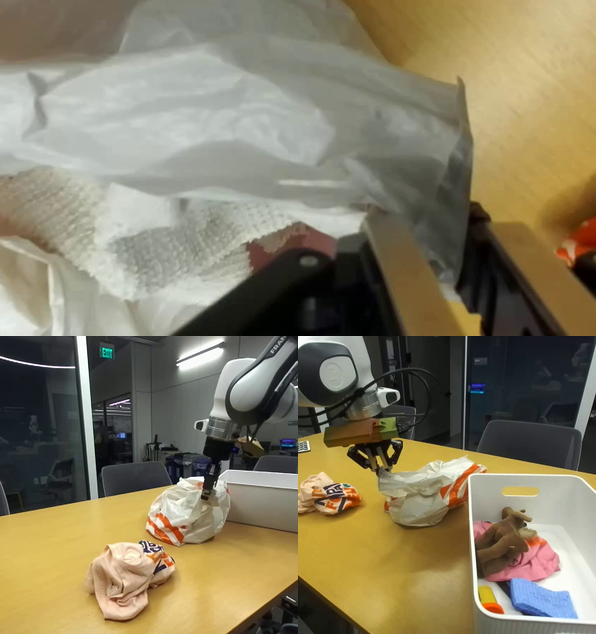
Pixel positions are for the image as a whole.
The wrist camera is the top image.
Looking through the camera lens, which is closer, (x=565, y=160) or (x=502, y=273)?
(x=502, y=273)

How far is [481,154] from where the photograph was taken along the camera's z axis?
0.316 meters

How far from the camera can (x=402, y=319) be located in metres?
0.090

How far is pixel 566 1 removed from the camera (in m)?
0.260

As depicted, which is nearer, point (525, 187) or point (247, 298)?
point (247, 298)

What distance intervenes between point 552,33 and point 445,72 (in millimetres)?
59

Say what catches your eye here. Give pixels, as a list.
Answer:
- white textured towel [173,243]

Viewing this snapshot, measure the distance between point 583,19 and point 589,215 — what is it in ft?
0.425

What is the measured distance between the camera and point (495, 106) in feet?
0.976

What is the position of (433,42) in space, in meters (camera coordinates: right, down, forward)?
(0.075, -0.070, 0.284)

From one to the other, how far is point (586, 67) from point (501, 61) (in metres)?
0.045

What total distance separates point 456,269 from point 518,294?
0.027 m

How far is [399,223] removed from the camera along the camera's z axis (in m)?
0.131

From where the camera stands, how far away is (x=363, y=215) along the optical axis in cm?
14.7

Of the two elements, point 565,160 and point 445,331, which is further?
point 565,160

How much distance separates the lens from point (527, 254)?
0.122 meters

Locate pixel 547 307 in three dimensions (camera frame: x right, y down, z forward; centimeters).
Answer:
(4.6, 2.6, 9.5)

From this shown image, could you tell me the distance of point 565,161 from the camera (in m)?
0.308
